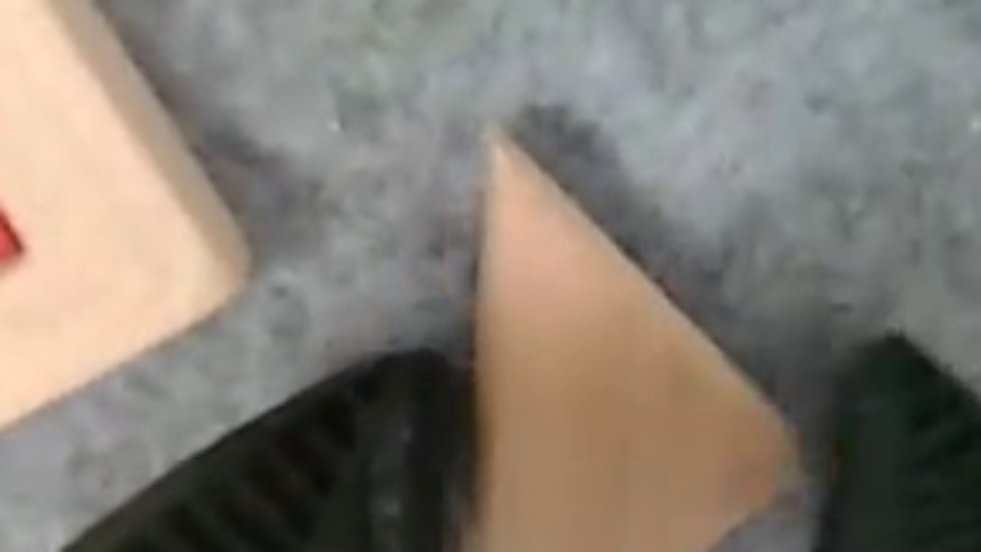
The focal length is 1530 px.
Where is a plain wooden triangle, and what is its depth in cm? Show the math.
Position in the image: (590, 444)
Opposite edges: (478, 430), (797, 451)
Span in the image = √((797 − 478)² + (451 − 430)²) = 320 px
True span ≈ 2.3 cm
Distance = focal length × true span ÷ span in the image = 1530 × 2.3 ÷ 320 = 11.0 cm
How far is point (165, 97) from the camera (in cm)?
10.3
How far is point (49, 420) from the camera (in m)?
0.110
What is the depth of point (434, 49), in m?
0.105
